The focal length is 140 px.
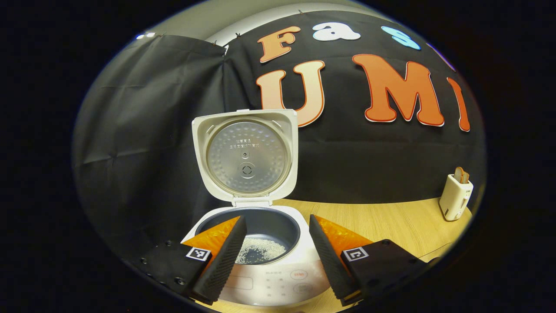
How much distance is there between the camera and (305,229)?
216 millimetres

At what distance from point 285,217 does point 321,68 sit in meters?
0.565

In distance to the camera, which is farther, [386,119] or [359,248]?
[386,119]

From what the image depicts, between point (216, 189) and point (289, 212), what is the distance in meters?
0.190

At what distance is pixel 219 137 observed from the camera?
0.940ft

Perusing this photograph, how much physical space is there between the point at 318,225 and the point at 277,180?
0.214m

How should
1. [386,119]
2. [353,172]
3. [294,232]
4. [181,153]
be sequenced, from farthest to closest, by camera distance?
[181,153]
[353,172]
[386,119]
[294,232]

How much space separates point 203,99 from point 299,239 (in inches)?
33.02

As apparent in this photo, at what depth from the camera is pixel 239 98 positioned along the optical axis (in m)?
0.731

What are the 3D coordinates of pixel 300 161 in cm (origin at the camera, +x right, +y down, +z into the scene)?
(9.3, 1.2, 56.2)

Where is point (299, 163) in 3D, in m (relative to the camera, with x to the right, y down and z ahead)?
(0.087, 0.020, 0.568)

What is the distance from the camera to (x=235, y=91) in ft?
2.400

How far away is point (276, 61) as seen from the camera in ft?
1.672

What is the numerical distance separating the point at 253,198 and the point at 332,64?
584 mm

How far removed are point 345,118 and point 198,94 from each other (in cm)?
75.8

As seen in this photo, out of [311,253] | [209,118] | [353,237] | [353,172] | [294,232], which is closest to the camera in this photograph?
[353,237]

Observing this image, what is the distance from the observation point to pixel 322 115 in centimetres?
45.9

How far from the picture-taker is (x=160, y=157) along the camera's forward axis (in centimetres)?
45.9

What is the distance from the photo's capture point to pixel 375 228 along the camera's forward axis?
32.8 cm

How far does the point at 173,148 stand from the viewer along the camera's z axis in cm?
51.4

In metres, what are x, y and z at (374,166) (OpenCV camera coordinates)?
(0.353, 0.031, 0.422)

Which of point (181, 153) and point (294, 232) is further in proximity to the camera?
point (181, 153)
